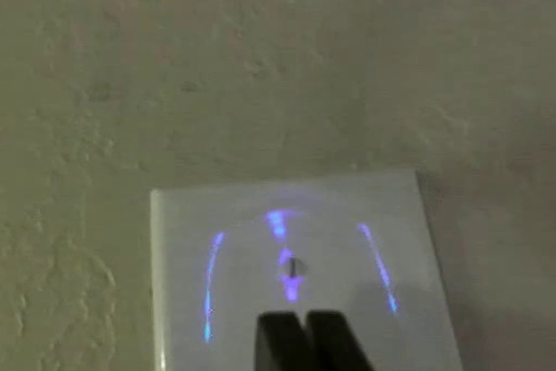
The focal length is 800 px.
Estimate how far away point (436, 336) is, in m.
0.22
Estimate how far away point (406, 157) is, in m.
0.25
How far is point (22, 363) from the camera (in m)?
0.23
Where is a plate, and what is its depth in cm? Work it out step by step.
Position in the image: (342, 235)
Endpoints: (153, 302), (445, 292)
Span in pixels = √((445 − 153)² + (302 − 292)²) = 292 px
Real span ≈ 8.2 cm
Depth = focal length × real span ÷ span in pixels = 800 × 8.2 ÷ 292 = 22.5 cm
